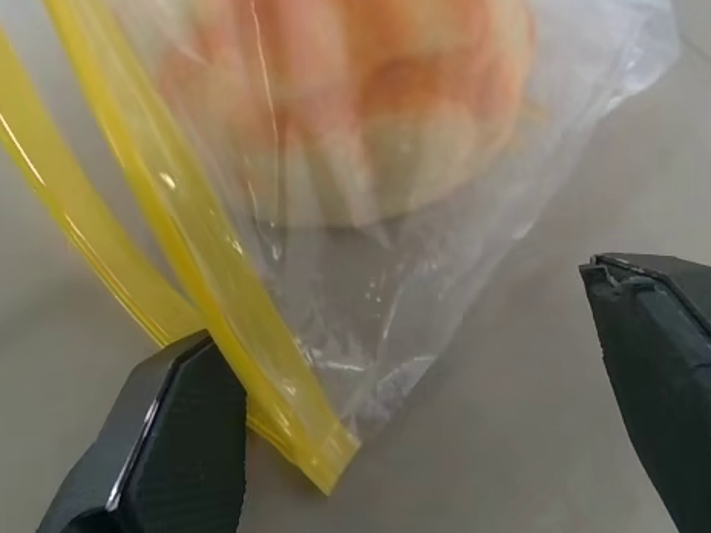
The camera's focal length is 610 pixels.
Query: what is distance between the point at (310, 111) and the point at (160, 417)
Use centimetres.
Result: 5.5 centimetres
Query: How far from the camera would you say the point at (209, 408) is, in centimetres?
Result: 8.0 centimetres
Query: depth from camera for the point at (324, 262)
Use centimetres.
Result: 10.8 centimetres
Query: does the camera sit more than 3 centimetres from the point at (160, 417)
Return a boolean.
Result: true
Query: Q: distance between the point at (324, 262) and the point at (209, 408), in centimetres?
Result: 3.7 centimetres
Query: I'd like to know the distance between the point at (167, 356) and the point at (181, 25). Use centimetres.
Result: 5.5 centimetres
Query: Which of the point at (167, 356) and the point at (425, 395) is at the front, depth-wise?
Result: the point at (167, 356)
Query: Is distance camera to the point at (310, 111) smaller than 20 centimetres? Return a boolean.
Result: true
